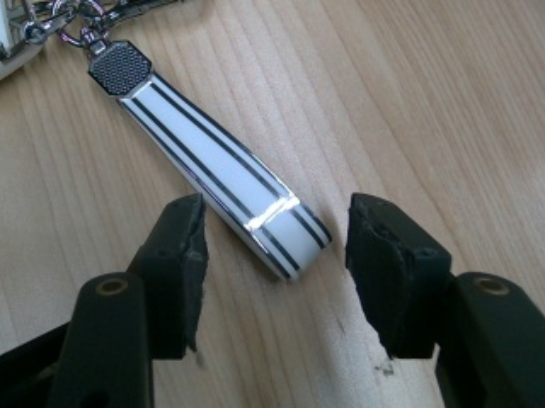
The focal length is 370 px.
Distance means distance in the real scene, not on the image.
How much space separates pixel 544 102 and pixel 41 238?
174 millimetres

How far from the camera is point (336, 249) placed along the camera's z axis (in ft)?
0.388

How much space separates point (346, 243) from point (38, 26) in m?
0.113

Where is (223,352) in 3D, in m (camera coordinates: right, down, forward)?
(-0.015, 0.044, 0.109)

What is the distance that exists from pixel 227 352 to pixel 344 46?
10.8 centimetres

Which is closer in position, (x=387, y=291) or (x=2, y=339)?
(x=387, y=291)

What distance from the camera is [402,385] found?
115mm

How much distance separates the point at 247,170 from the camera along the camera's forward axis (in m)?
0.105

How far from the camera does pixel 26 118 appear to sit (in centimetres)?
11.1

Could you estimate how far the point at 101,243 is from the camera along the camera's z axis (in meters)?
0.109

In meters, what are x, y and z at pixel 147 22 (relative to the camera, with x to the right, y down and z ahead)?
(-0.042, -0.061, 0.121)

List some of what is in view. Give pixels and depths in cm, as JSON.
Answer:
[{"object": "key strap", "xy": [229, 174], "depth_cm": 10.4}]

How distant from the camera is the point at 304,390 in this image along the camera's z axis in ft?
0.364

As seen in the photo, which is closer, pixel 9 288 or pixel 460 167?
pixel 9 288

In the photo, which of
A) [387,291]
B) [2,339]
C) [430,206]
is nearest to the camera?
[387,291]

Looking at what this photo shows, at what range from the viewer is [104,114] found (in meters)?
0.115

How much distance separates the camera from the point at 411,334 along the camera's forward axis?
7.5 centimetres

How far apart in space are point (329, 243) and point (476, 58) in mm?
85
